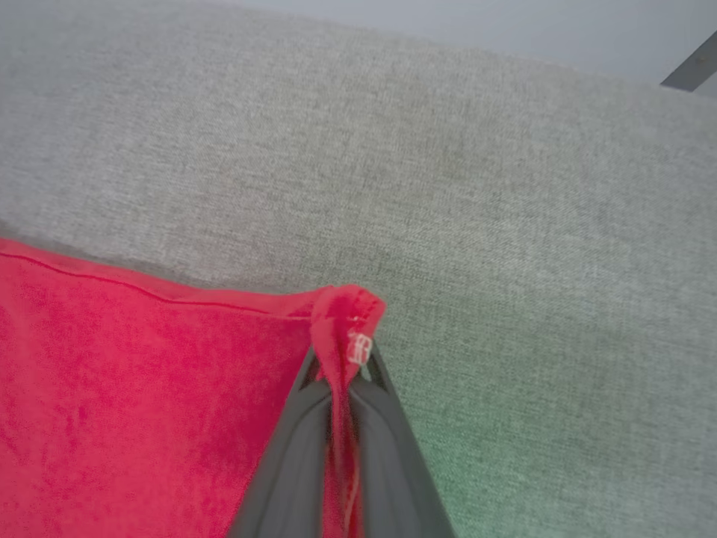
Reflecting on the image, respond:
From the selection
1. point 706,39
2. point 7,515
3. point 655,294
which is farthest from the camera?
point 706,39

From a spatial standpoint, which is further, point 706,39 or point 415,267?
point 706,39

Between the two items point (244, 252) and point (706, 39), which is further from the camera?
point (706, 39)

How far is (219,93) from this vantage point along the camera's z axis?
0.15 metres

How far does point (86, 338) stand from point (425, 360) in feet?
0.38

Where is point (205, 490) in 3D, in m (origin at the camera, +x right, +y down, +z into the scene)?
(-0.046, 0.066, 0.106)

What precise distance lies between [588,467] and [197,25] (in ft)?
0.79

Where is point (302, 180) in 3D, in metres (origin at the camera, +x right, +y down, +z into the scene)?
(-0.022, -0.035, 0.145)

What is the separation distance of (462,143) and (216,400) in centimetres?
13.4

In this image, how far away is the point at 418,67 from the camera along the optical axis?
16.4cm

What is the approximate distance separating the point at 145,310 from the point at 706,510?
20.2 centimetres

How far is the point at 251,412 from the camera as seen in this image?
11.2 centimetres

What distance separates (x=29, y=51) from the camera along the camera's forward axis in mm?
160

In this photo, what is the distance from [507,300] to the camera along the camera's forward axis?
13.6 centimetres

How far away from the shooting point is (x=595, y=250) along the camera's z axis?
0.14m

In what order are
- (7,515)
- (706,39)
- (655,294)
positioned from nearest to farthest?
(7,515), (655,294), (706,39)

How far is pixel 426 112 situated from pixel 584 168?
0.224 feet

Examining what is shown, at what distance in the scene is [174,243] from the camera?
0.13 metres

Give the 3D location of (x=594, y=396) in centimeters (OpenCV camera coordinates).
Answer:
(8.1, 4.4, 12.9)

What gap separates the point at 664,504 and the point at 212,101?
226mm

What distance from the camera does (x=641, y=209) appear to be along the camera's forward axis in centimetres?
14.8

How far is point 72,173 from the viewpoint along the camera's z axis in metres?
0.14

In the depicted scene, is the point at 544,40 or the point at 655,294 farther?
the point at 544,40
